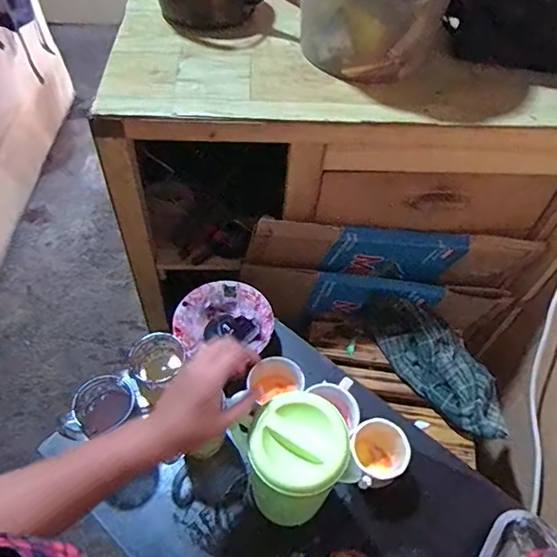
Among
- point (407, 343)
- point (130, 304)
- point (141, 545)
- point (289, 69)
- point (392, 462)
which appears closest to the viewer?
point (141, 545)

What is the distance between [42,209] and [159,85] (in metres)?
1.67

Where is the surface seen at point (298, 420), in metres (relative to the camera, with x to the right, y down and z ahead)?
(0.022, 0.154, 0.533)

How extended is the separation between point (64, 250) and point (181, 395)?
1707 millimetres

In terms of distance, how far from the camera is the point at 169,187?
971mm

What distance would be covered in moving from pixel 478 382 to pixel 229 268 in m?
0.51

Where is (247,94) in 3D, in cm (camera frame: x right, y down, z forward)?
(-4.6, -27.9, 74.1)

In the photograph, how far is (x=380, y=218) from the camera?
84.9cm

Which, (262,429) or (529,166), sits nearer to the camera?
(262,429)

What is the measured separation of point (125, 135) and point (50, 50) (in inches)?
67.59

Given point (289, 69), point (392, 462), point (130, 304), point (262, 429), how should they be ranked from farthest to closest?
point (130, 304) > point (289, 69) > point (392, 462) > point (262, 429)

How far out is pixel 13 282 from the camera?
75.34 inches

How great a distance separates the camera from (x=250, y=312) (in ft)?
2.70

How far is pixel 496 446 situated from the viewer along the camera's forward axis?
43.74 inches

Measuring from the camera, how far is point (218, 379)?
491 mm

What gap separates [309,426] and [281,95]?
0.49 metres

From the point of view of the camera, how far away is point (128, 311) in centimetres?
183.4

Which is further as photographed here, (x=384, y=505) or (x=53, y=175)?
(x=53, y=175)

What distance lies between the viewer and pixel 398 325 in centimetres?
95.7

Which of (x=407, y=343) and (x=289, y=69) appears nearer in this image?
(x=289, y=69)

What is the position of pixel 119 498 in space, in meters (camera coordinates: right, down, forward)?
(-0.220, 0.305, 0.677)

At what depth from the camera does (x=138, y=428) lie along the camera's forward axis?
476 mm

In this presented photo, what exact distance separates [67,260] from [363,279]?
1.45 meters
